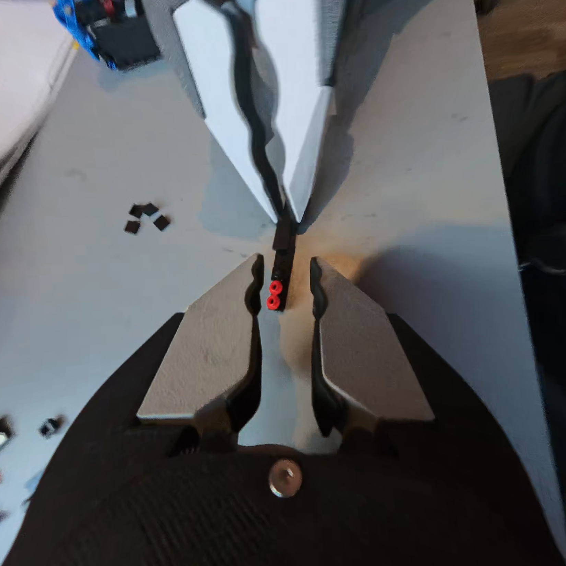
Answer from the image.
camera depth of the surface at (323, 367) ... 0.075 metres
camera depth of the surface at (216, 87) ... 0.131 metres
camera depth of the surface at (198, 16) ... 0.119 metres
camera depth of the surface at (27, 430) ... 0.166 metres
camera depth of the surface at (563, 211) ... 0.165 metres
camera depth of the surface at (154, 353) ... 0.080 metres
